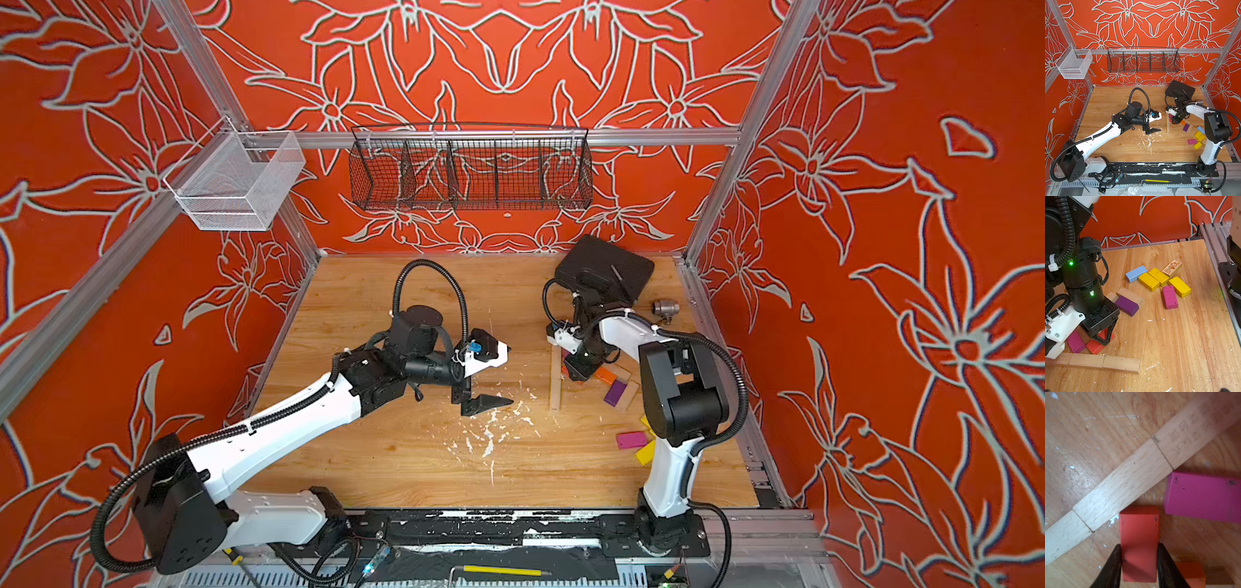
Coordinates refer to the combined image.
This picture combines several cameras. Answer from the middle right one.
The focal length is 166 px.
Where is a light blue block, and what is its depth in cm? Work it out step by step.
Position in the image: (1136, 273)
Edges: (1126, 279), (1146, 269)
Apparent span = √((1146 - 1126)² + (279 - 269)²) = 22 px
Physical span ≈ 6.4 cm
Depth = focal length × physical span / apparent span = 166 × 6.4 / 22 = 48.3 cm
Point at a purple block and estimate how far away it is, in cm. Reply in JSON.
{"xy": [1127, 305], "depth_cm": 42.1}
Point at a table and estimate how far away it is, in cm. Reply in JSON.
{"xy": [1176, 340], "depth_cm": 36.0}
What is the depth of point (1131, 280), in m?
0.482
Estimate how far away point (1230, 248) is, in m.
0.331
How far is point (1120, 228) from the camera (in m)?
0.640
